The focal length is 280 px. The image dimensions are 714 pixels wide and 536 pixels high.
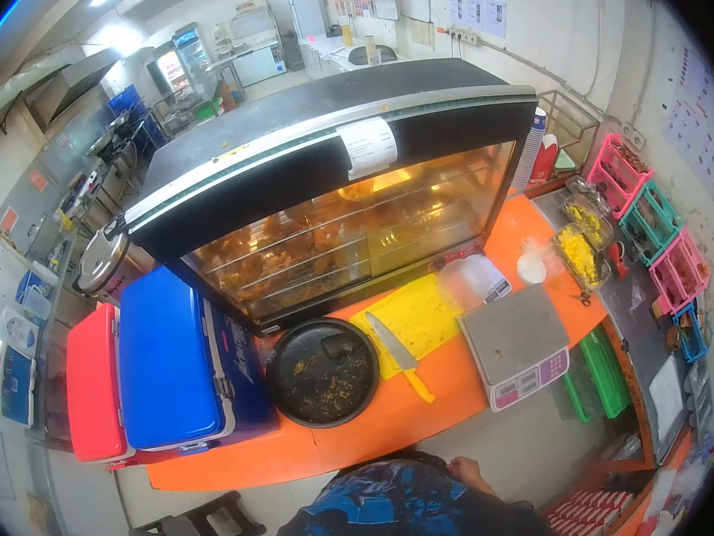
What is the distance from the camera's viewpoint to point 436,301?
0.911 meters

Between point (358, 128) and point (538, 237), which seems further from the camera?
point (538, 237)

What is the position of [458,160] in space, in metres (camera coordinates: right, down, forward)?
(0.277, -0.289, 0.666)

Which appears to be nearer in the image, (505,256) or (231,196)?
(231,196)

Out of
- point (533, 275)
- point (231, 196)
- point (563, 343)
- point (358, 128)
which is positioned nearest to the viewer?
point (358, 128)

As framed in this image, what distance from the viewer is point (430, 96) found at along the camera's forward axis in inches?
16.29

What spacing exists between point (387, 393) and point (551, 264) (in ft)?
2.579

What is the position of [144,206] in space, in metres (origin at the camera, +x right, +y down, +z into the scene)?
(-0.368, -0.111, 0.364)

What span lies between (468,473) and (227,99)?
4.714 meters

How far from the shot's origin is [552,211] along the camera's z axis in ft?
3.360

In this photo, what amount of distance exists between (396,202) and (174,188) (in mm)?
537

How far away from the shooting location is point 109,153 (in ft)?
6.981

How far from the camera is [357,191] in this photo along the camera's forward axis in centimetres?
65.8

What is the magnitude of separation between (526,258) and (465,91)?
728 millimetres

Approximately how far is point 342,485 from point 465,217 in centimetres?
86.4

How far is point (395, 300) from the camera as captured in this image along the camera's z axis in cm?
92.2

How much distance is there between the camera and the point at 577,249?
34.80 inches

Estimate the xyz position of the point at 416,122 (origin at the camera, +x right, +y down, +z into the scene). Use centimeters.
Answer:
(21.8, -51.4, 85.7)

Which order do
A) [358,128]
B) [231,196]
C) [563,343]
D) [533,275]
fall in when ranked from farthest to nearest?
[533,275] → [563,343] → [231,196] → [358,128]

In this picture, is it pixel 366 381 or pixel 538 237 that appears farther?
pixel 538 237

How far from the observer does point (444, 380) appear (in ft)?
2.530

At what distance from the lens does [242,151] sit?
0.379 m

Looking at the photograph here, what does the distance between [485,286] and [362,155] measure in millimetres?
705
